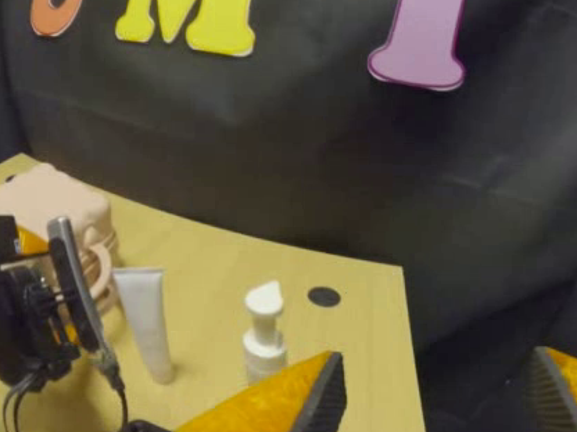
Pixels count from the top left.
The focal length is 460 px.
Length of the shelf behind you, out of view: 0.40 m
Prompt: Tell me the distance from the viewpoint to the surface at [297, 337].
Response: 63.2cm

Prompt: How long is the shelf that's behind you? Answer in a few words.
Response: 0.40 m long

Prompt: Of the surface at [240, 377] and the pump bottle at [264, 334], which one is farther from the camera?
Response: the surface at [240, 377]

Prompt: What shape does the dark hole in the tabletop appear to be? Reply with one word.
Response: Oval

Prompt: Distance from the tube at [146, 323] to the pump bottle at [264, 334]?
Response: 13.5cm

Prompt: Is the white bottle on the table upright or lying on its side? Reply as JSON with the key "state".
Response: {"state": "upright"}

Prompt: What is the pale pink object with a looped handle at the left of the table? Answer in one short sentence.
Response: It looks like a small pink bag or case with a handle.

